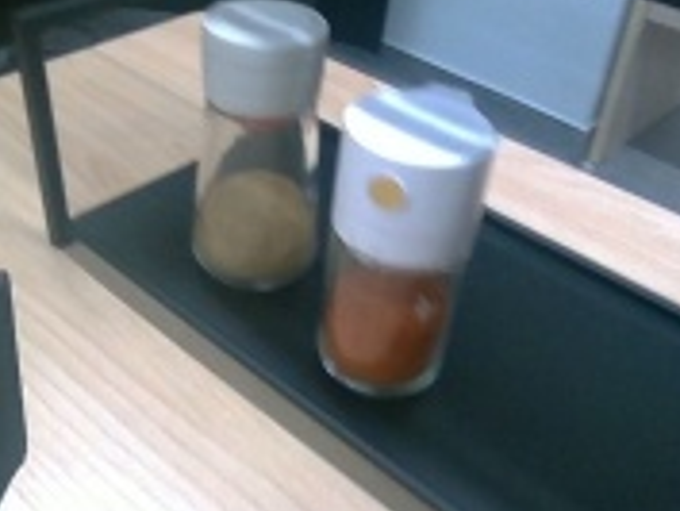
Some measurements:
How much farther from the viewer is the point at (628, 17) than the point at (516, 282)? Roughly 3.9 ft farther from the camera.
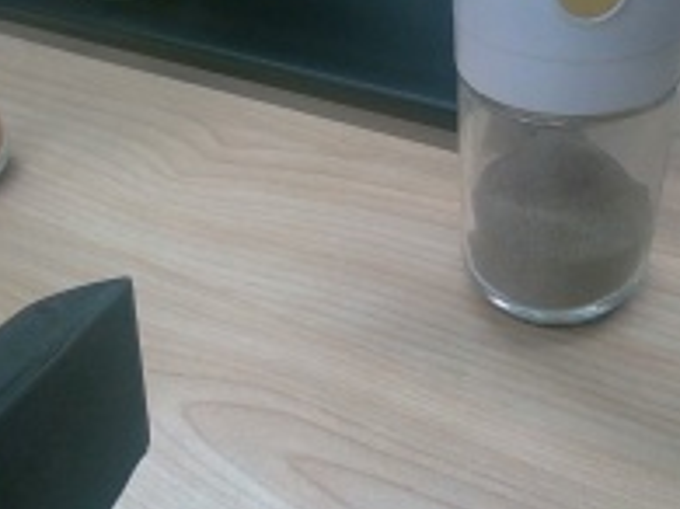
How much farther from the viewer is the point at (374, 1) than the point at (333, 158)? Roughly 0.3 ft farther from the camera.
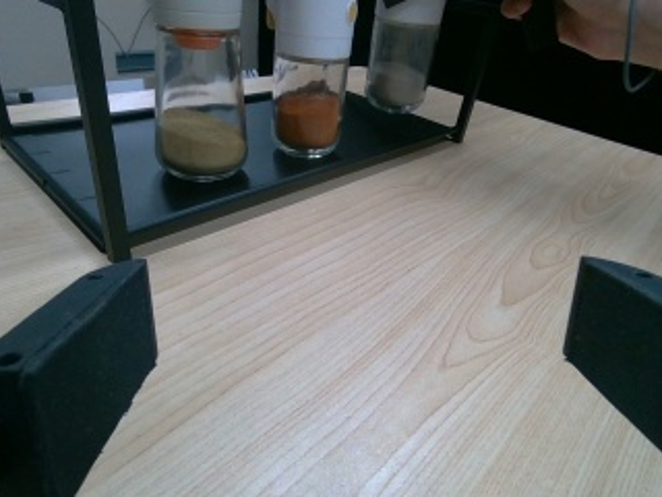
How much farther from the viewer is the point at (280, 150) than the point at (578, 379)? Roughly 0.6 ft farther from the camera.
